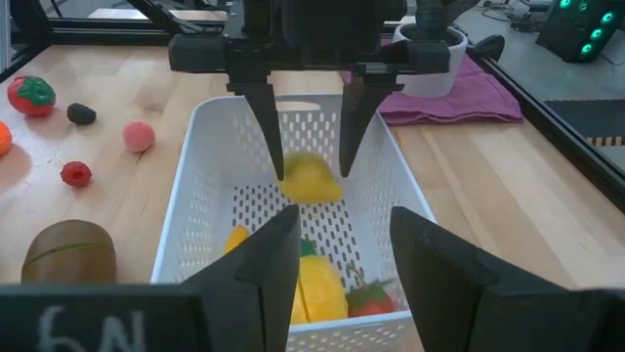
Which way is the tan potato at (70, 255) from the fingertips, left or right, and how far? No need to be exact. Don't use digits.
seventeen centimetres left
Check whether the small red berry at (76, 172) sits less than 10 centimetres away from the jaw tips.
nope
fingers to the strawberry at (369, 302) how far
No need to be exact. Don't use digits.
thirteen centimetres
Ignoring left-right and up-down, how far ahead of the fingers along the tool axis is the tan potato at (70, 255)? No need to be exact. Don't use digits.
eight centimetres
